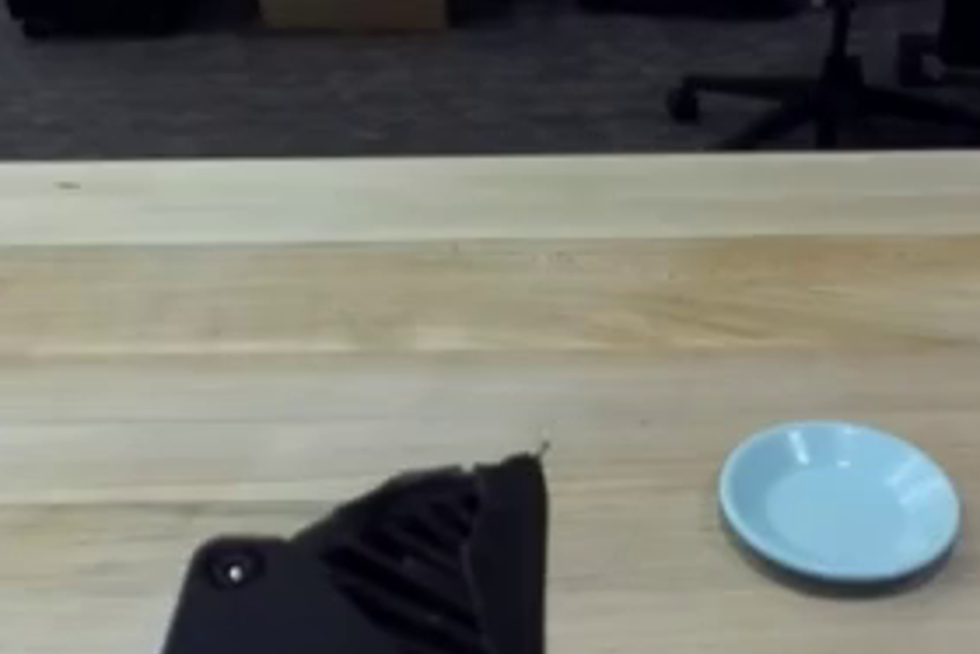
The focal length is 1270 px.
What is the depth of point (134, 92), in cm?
295.0
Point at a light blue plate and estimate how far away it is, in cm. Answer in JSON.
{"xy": [841, 501], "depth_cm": 44.2}
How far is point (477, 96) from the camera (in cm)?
291.3
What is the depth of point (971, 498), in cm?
44.9
